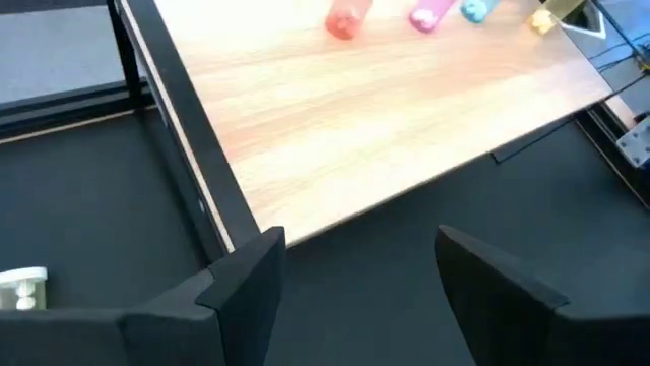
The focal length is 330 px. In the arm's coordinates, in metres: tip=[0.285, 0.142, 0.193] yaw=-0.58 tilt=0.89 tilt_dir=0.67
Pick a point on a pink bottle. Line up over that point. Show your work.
Pink bottle: at (428, 20)
Spot straight below the gripper: (254, 310)
Error right in the image: about 0.084 m
Error up in the image: about 0.197 m
Image right, in the arm's axes = (cos(yaw), sin(yaw)) = (cos(-0.58), sin(-0.58)) = (0.836, -0.548)
Image up, in the arm's axes = (-sin(yaw), cos(yaw)) = (0.548, 0.836)
Move = error right * image right + error up * image up = 0.084 * (0.836, -0.548) + 0.197 * (0.548, 0.836) = (0.178, 0.119) m
Goal = tip + move = (0.285, 0.142) + (0.178, 0.119) = (0.463, 0.261) m
Length of the move = sqrt(0.178^2 + 0.119^2) = 0.214 m
Lined up before moving (within 0.02 m)? 0.214 >= 0.02, so no
